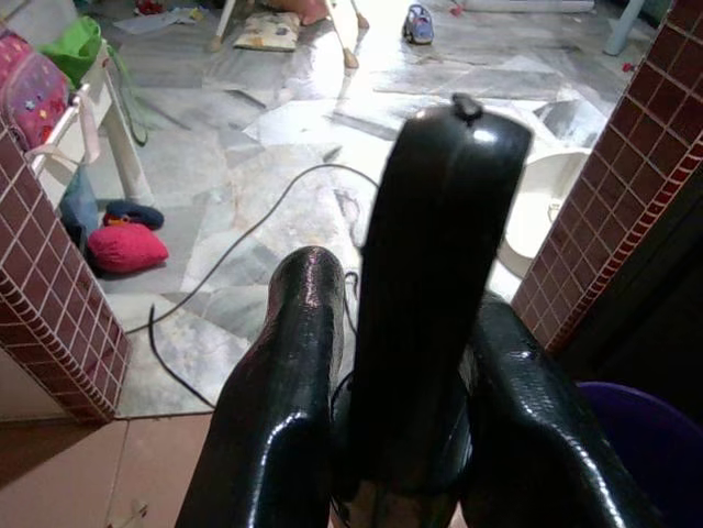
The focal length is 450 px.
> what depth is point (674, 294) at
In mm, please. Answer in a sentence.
Point (674, 294) sits 766 mm from the camera.
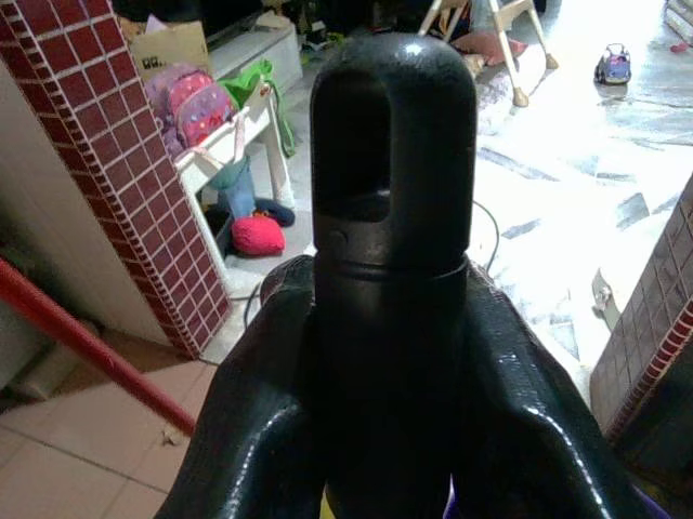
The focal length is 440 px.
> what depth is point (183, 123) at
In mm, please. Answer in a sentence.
Point (183, 123) sits 983 mm from the camera.
